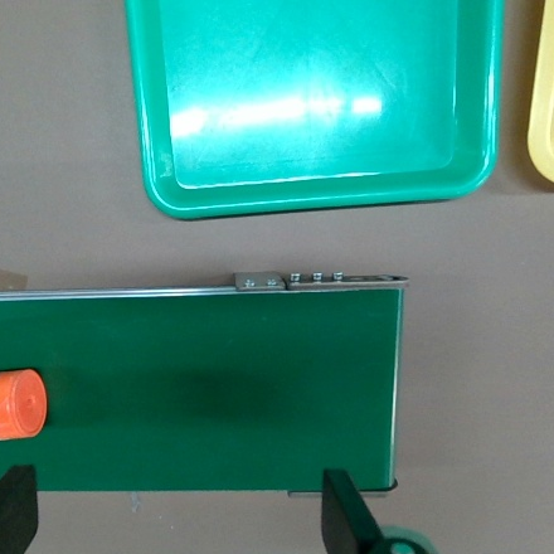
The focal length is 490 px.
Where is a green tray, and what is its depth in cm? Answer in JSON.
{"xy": [314, 199], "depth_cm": 35.4}
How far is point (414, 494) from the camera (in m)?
0.429
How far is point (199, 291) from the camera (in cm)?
33.0
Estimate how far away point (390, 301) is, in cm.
32.4
